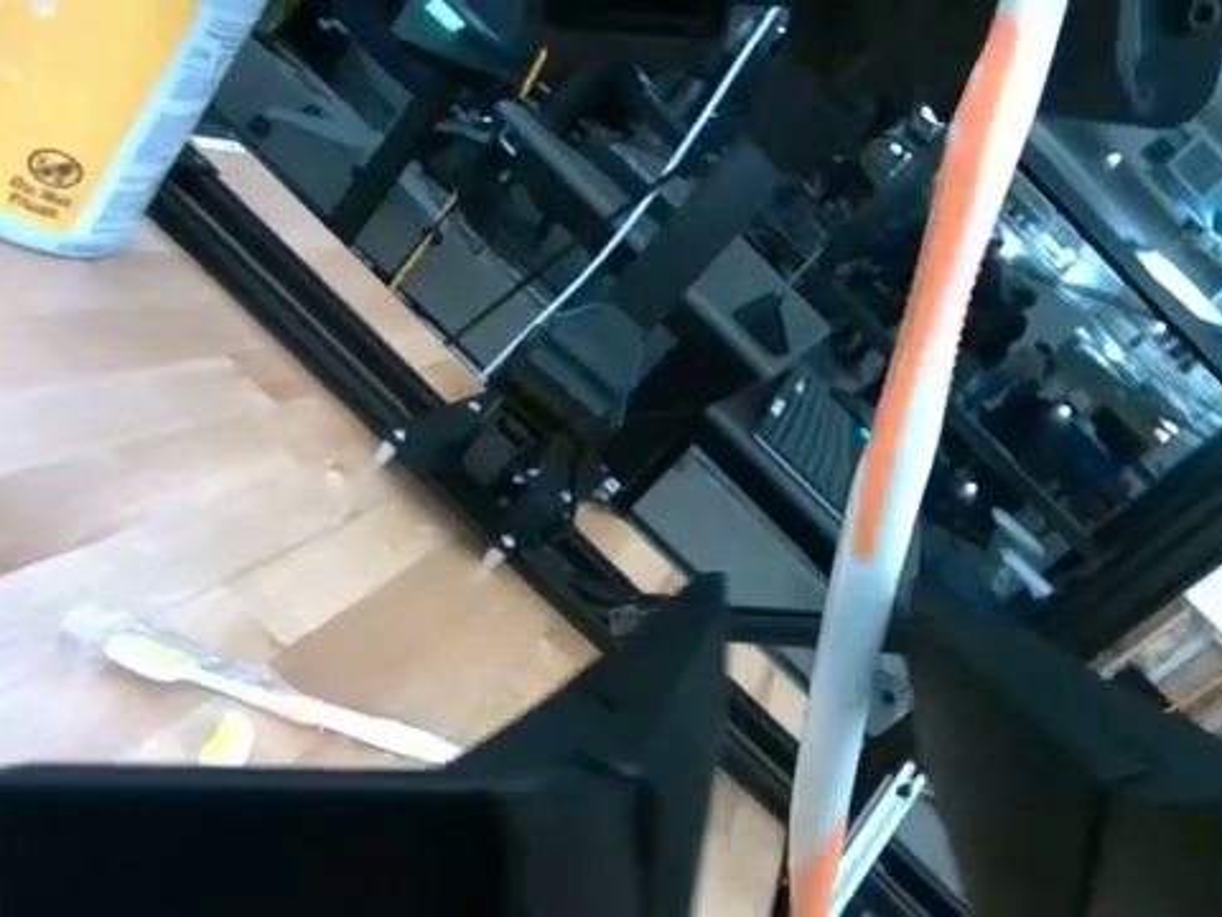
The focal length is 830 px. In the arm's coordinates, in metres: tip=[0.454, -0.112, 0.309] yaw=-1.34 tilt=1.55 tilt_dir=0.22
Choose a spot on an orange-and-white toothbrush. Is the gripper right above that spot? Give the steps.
Orange-and-white toothbrush: at (920, 332)
Going straight down, the gripper lands at: (814, 610)
Gap right in the picture ~ -0.015 m, ignoring height (the point only appears right of the landing spot because of the viewpoint)
Gap up in the picture ~ 0.012 m
Picture right, in the arm's axes = (cos(yaw), sin(yaw)) = (cos(-1.34), sin(-1.34)) = (0.229, -0.973)
Picture up, in the arm's axes = (-sin(yaw), cos(yaw)) = (0.973, 0.229)
Move = gap right * picture right + gap up * picture up = -0.015 * (0.229, -0.973) + 0.012 * (0.973, 0.229) = (0.008, 0.017) m
Goal = tip + move = (0.454, -0.112) + (0.008, 0.017) = (0.462, -0.095) m
Length of the move = sqrt(0.008**2 + 0.017**2) = 0.019 m
Lined up (within 0.02 m)? 0.019 < 0.02, so yes
